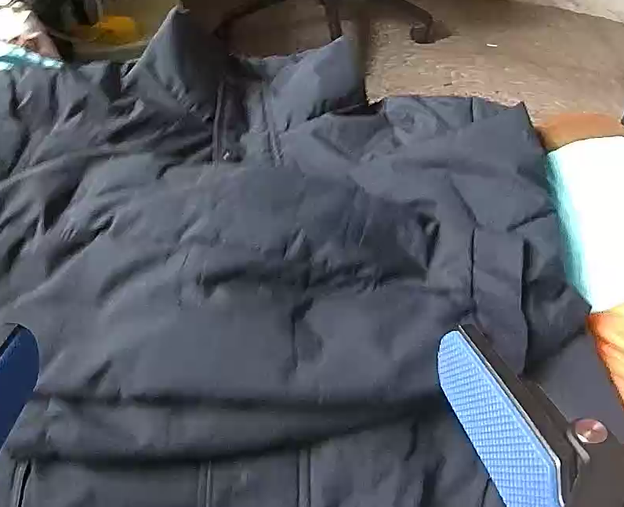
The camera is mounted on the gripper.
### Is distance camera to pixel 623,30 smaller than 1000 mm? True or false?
False.

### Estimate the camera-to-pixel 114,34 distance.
Approximately 756 mm.

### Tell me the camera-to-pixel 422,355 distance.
Approximately 264 mm.

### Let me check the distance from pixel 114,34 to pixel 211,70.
Approximately 468 mm.

